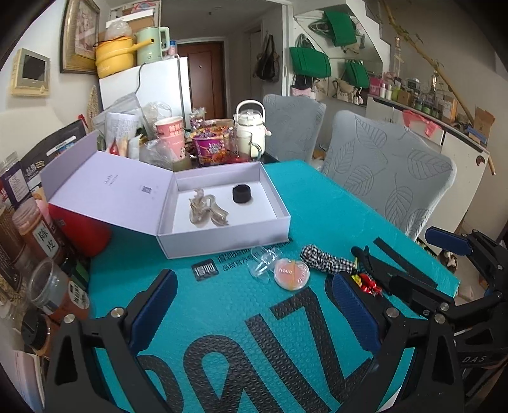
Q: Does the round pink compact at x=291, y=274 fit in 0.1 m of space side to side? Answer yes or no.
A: Yes.
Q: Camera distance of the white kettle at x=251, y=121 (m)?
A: 0.575 m.
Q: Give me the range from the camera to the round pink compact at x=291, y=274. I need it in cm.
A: 27.8 cm.
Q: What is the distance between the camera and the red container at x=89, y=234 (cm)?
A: 28.5 cm.
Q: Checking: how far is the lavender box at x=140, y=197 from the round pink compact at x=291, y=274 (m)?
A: 0.299 m.
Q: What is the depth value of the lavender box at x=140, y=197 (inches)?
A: 12.6 in.
